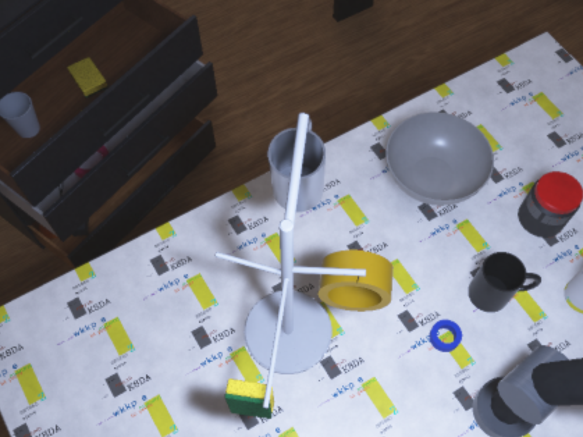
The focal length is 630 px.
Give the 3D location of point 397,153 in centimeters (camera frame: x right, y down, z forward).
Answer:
(19.9, -11.9, 119.0)

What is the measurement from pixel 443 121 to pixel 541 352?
0.519 m

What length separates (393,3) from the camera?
8.223ft

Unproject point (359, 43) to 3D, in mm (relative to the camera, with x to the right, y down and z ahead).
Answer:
(255, -640, 2404)

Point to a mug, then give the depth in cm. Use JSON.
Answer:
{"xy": [283, 162], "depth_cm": 85.8}

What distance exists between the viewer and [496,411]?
923 mm

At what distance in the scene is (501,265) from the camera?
41.17 inches

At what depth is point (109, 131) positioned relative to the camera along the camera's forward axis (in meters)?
1.568

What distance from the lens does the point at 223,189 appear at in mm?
2085

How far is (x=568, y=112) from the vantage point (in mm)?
1271

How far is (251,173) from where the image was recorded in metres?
2.118

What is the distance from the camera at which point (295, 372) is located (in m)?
0.993

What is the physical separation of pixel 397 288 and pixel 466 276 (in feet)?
0.414

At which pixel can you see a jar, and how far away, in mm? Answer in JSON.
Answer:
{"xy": [550, 203], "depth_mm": 1051}
